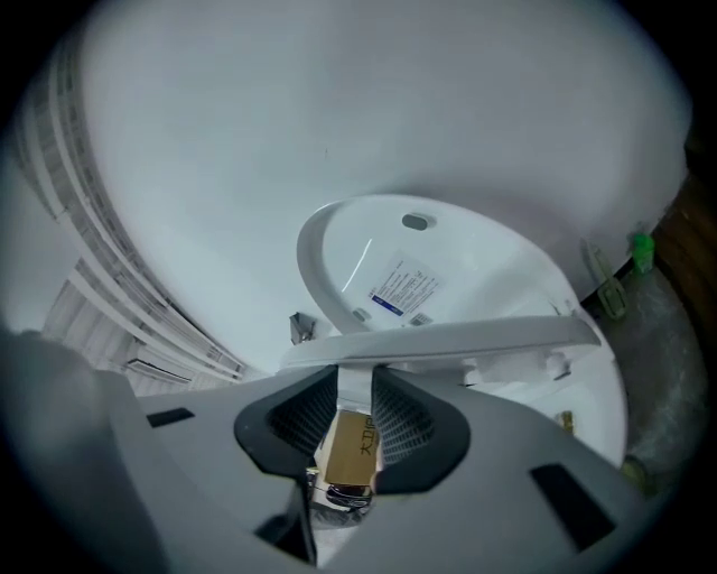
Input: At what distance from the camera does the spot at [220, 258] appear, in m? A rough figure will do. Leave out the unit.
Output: 0.58
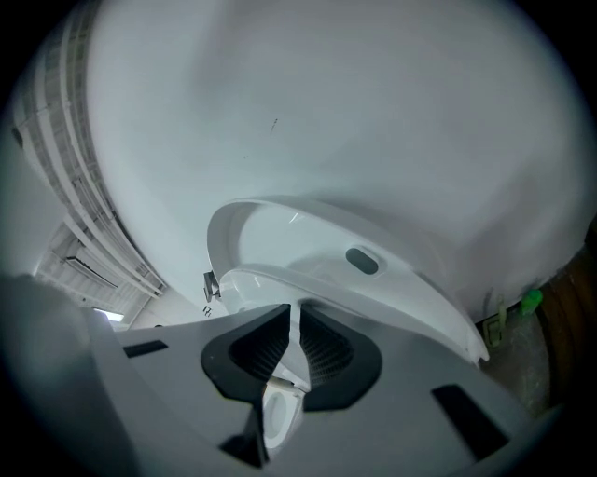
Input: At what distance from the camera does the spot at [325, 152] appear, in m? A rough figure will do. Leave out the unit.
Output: 0.15
